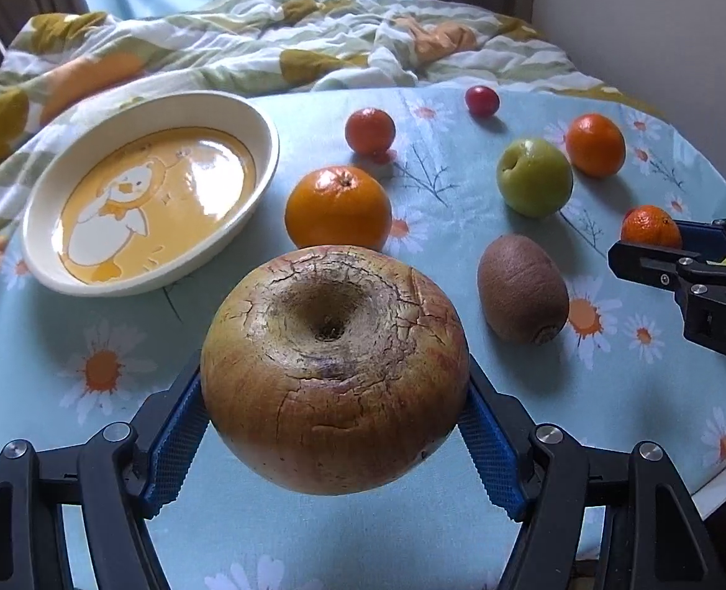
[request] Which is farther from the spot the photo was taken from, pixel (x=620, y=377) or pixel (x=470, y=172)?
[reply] Pixel (x=470, y=172).
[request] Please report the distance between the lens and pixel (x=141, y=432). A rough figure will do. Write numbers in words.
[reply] Seven centimetres.
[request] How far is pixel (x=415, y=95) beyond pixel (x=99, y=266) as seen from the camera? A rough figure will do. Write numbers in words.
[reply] Twelve centimetres.
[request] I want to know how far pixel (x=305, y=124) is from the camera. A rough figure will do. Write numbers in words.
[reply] Thirty centimetres.
